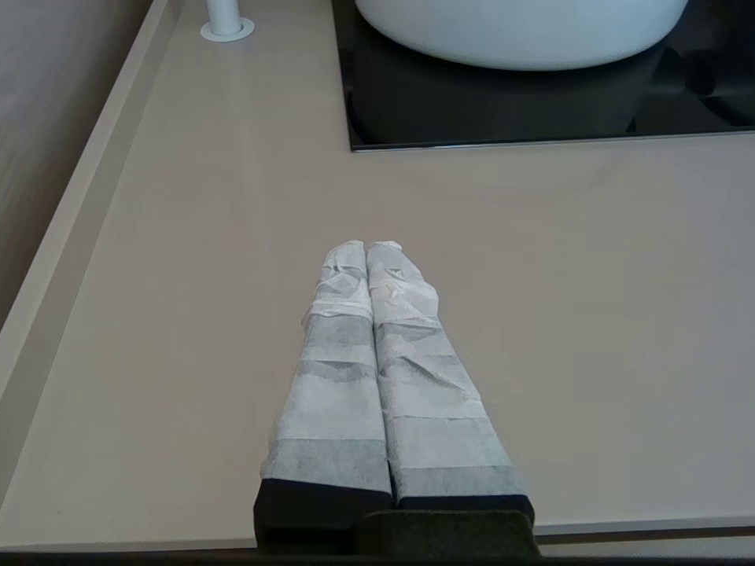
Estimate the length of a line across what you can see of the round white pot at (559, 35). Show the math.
Physical span ≈ 24.9 cm
Edge pixels: (384, 35), (665, 35)
Apparent span = 665 - 384 = 281 px
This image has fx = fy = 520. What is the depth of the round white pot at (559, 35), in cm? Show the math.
Depth = focal length × physical span / apparent span = 520 × 24.9 / 281 = 46.1 cm
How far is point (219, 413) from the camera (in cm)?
26.8
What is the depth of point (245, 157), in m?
0.401
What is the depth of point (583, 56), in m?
0.440
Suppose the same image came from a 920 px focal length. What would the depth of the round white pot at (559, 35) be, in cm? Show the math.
Depth = focal length × physical span / apparent span = 920 × 24.9 / 281 = 81.5 cm
